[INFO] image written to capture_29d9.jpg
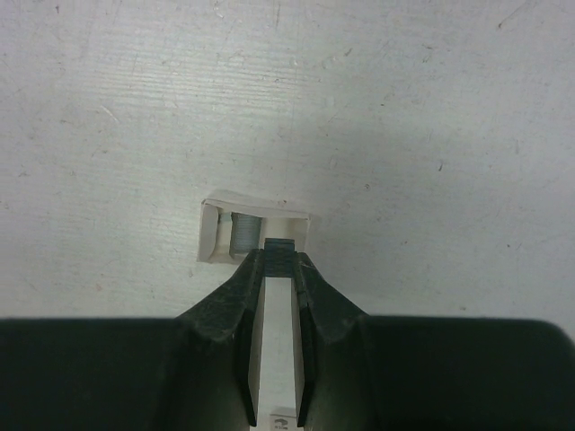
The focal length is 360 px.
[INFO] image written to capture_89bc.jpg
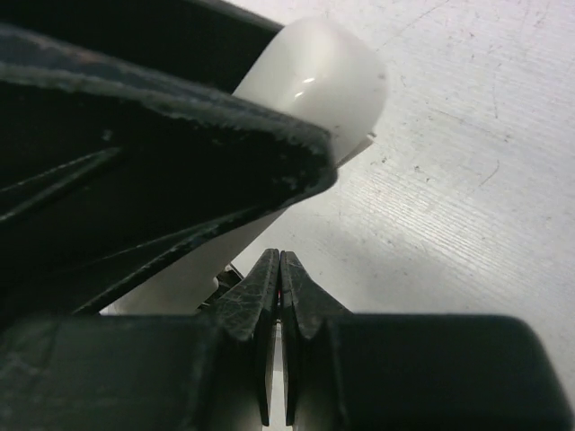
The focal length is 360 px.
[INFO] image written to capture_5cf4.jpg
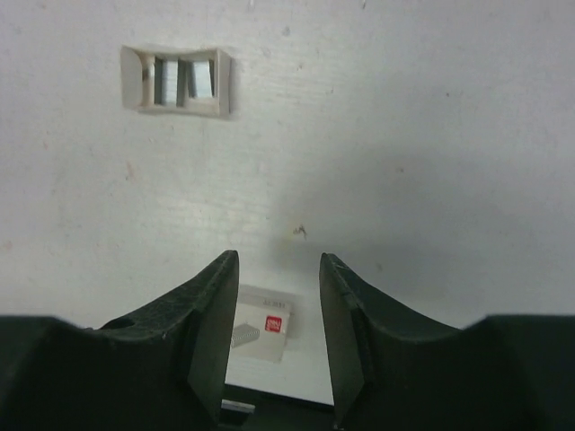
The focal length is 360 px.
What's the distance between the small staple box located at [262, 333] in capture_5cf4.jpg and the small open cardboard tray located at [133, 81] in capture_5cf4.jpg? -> 151 mm
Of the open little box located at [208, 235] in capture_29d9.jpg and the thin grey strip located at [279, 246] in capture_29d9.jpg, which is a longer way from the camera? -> the open little box
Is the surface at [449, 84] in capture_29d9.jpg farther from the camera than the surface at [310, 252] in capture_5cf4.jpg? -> no
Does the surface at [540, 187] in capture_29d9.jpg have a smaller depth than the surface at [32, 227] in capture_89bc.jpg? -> no
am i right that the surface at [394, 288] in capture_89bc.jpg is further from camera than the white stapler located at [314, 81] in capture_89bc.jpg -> yes
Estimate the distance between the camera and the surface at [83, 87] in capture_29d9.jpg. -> 165 mm
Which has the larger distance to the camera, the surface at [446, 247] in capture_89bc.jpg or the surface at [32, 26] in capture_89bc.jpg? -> the surface at [446, 247] in capture_89bc.jpg
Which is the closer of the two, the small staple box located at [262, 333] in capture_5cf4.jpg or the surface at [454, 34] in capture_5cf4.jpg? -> the surface at [454, 34] in capture_5cf4.jpg
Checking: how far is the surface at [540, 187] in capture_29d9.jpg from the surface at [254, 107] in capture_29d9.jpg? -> 150 mm
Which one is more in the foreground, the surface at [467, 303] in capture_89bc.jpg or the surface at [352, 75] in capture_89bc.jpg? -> the surface at [352, 75] in capture_89bc.jpg
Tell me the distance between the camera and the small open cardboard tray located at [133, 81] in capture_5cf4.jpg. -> 186 mm
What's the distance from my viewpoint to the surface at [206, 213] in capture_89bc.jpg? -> 67 mm
